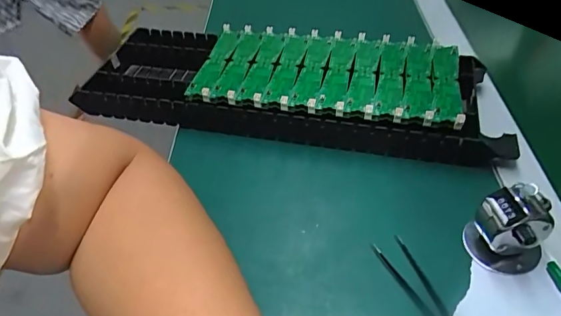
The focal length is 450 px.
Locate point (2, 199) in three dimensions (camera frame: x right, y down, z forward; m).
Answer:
(-0.143, 0.021, 0.230)

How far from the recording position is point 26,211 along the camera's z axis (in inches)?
9.29

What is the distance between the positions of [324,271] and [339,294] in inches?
0.82

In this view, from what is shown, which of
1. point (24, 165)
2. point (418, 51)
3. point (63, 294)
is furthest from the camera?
point (63, 294)

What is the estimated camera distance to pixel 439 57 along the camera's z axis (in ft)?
1.527

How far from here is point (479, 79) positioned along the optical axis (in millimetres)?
462

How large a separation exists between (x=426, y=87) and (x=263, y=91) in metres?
0.156

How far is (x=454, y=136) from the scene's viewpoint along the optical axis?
0.396 meters

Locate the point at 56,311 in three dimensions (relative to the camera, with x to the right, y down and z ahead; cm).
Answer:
(-56.4, 38.6, 112.7)

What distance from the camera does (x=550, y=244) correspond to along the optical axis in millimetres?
335

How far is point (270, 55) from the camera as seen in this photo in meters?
0.475

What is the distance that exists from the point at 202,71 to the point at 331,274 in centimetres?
25.4

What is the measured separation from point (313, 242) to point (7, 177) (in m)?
0.216

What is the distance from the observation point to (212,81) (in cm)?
43.7

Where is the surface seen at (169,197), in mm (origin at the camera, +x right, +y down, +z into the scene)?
(-76, 27, 304)

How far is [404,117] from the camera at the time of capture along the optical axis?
399 mm

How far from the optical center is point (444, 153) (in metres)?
0.399

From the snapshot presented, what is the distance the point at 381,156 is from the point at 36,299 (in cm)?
106.1

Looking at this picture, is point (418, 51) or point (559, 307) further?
point (418, 51)

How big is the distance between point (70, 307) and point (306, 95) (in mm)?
988

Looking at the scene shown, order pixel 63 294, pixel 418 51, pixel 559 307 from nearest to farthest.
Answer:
pixel 559 307
pixel 418 51
pixel 63 294

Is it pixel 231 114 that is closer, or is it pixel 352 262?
pixel 352 262

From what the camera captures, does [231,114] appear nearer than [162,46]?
Yes
